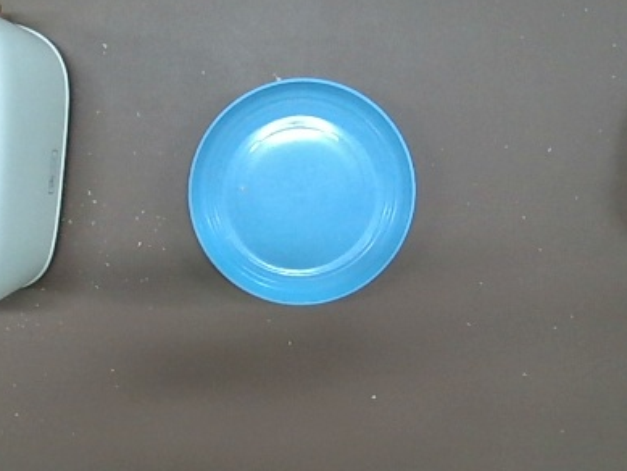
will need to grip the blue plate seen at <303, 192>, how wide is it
~19.9 centimeters
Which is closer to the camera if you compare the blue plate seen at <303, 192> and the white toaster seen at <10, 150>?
The white toaster
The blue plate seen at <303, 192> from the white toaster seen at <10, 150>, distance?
~25.6 centimeters
